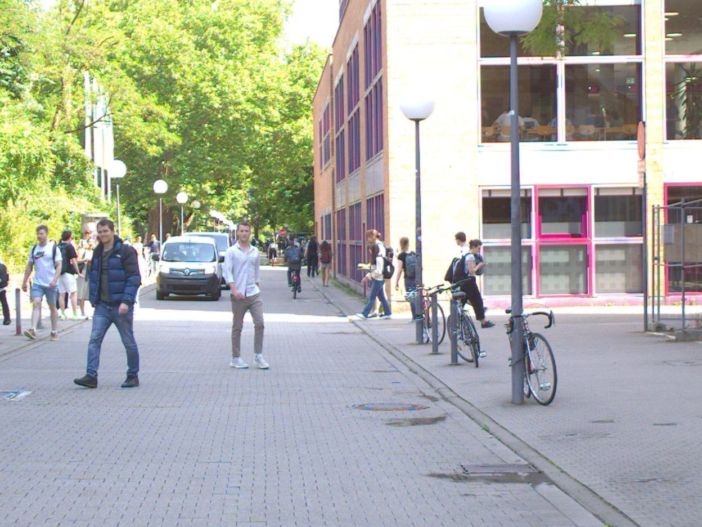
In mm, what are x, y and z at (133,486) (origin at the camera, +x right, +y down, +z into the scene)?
(-1402, 1431, 12400)

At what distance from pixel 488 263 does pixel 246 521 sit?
2446 centimetres

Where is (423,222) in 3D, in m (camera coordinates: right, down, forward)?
(1.60, -0.92, 42.96)

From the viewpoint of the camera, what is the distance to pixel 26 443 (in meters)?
14.9

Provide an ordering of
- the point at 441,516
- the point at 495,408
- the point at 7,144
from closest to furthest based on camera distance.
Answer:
the point at 441,516 < the point at 495,408 < the point at 7,144

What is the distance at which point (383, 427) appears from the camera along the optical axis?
54.6 feet

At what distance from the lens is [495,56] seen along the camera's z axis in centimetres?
4297

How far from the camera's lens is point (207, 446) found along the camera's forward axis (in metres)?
14.8

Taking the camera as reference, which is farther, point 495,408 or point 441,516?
point 495,408

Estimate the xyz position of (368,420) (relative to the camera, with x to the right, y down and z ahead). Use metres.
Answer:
(0.16, 1.40, 17.26)

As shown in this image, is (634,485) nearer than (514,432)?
Yes

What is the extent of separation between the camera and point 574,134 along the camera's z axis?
4313cm

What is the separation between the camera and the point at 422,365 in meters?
24.7

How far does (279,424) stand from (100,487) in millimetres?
4538

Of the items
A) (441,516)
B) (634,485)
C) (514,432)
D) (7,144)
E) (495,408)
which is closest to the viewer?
(441,516)

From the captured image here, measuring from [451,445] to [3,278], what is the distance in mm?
21372

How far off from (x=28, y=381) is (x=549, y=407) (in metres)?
6.94

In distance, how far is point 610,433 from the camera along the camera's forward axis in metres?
15.3

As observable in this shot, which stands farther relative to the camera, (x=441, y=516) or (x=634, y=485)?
(x=634, y=485)

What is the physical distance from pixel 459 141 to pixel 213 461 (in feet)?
97.4

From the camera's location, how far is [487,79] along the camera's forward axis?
43.0 m

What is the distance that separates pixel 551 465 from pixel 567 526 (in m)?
2.83

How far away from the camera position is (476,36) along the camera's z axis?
43.0m
